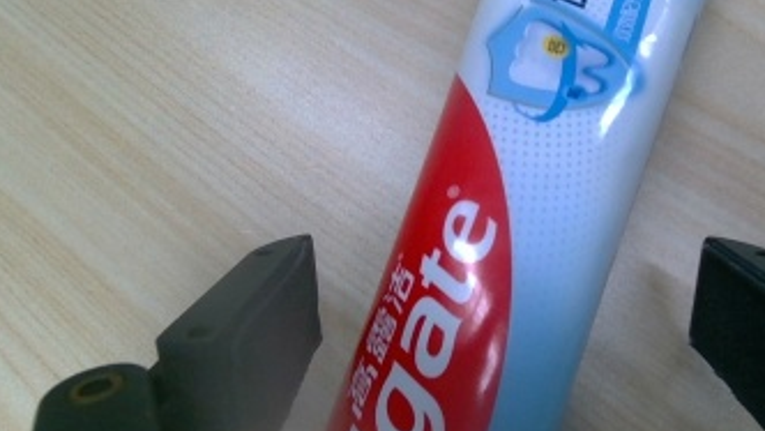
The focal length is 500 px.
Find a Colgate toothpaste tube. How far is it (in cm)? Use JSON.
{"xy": [514, 245], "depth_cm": 8.7}
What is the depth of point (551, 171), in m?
0.092
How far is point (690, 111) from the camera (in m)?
0.123
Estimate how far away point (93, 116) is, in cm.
12.8
